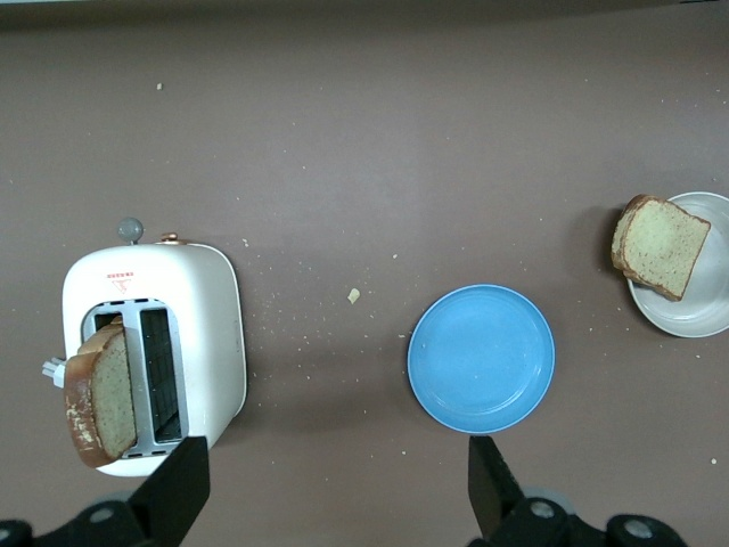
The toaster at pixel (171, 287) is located 305 mm from the end effector's fingertips.
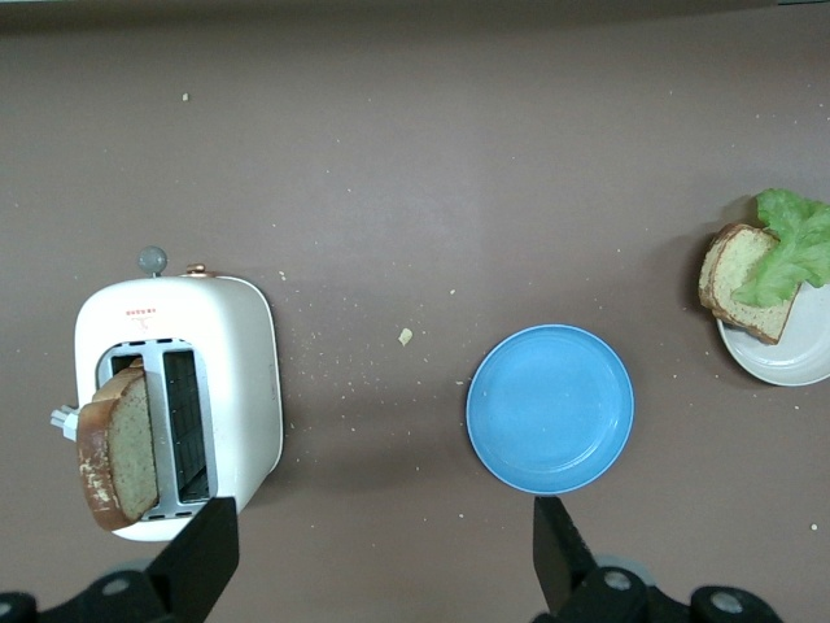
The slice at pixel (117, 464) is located 279 mm from the end effector's fingertips.
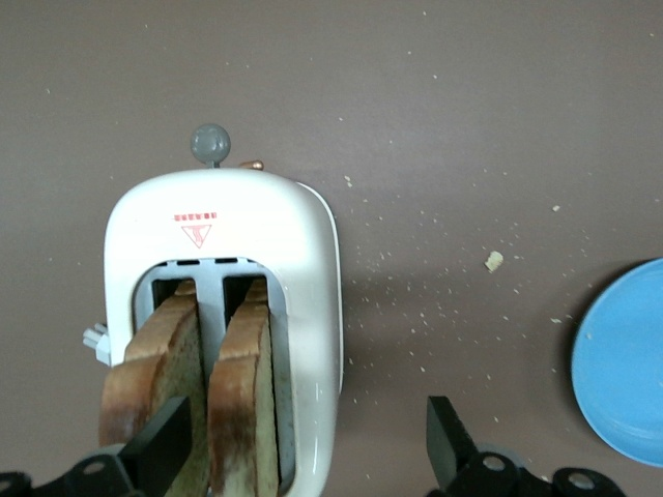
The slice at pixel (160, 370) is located 68 mm from the end effector's fingertips.
